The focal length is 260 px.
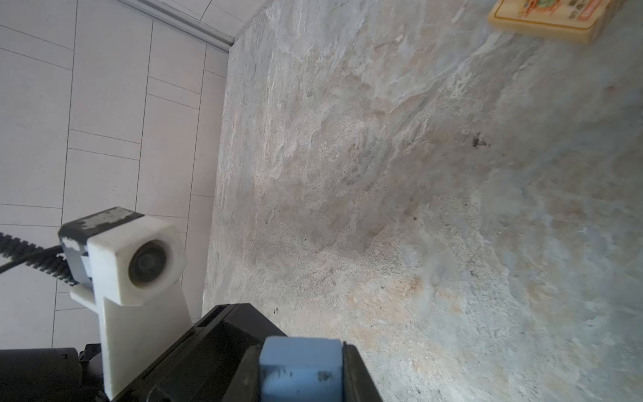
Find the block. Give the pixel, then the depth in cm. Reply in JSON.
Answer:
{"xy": [301, 381], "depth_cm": 7.8}

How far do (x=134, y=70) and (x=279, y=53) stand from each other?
1.266 ft

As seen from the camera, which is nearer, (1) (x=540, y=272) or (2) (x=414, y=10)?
(1) (x=540, y=272)

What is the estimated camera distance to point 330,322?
0.296 m

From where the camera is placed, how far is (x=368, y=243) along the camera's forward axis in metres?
0.268

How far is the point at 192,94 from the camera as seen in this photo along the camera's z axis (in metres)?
0.665

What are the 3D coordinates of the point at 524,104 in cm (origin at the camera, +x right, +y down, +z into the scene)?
(13.4, -5.9, 18.5)

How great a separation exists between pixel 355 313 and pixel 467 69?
8.96 inches

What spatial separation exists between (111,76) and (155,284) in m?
0.664

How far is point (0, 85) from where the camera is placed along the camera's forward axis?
459 mm

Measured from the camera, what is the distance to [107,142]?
0.562 metres

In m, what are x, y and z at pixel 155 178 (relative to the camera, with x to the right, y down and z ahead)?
(-0.418, -0.052, 0.626)

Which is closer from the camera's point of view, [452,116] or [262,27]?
[452,116]

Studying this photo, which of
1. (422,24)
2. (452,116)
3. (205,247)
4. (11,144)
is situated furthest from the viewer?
(205,247)

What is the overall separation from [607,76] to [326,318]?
28.5 cm

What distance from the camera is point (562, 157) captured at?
168mm

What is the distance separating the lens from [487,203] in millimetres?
194

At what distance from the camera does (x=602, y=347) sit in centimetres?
14.5
